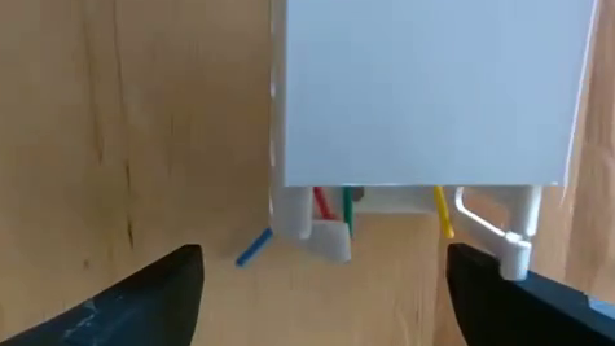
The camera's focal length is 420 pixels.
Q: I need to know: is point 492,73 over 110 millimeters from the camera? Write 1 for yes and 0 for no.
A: 0
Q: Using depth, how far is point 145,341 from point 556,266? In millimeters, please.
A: Close to 127 millimeters.
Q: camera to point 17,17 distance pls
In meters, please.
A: About 0.103 meters from the camera.
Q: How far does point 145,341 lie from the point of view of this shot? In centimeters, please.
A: Point 145,341 sits about 6.9 centimeters away.
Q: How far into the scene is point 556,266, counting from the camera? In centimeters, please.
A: It's roughly 13.7 centimeters from the lens.
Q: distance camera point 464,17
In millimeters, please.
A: 63 millimeters.
